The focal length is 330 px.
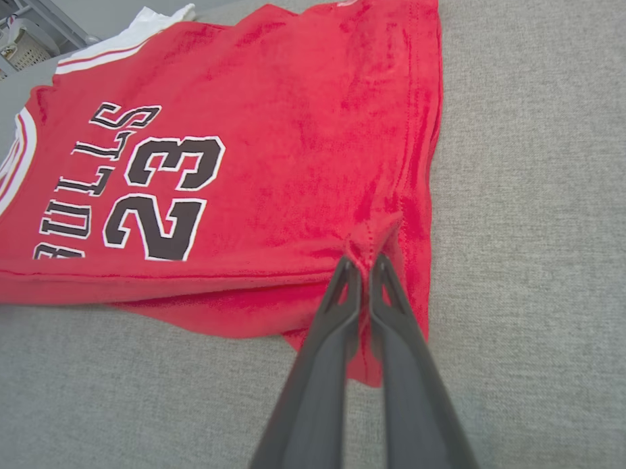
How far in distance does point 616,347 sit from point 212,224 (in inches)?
7.94

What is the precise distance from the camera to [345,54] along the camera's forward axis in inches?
8.24

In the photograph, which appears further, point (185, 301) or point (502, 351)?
point (185, 301)

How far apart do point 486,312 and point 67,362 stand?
0.246 m

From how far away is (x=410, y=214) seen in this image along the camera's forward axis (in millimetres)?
153

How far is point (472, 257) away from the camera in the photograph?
146 millimetres

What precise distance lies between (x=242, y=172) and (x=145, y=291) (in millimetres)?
86

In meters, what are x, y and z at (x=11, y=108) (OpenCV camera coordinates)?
(-0.342, -0.143, 0.400)

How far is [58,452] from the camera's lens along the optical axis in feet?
0.666

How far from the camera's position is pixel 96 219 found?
24.2 centimetres

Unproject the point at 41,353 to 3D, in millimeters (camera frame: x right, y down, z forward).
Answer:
(-177, 78, 232)

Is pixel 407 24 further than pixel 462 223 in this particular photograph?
Yes

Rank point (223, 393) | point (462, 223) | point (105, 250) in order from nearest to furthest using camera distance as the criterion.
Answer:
point (462, 223) → point (223, 393) → point (105, 250)

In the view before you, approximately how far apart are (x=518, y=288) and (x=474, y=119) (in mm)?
92

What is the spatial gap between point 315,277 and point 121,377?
0.451 feet

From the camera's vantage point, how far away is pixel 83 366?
0.214 metres

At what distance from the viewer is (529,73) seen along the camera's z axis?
0.167m

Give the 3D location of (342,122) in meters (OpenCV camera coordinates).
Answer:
(0.017, -0.065, 0.190)

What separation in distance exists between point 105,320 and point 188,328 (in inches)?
2.53

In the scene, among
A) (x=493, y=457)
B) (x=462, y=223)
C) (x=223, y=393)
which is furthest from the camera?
(x=223, y=393)

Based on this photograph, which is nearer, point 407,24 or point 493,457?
point 493,457

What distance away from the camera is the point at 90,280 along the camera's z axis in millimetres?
206

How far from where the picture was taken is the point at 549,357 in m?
0.123
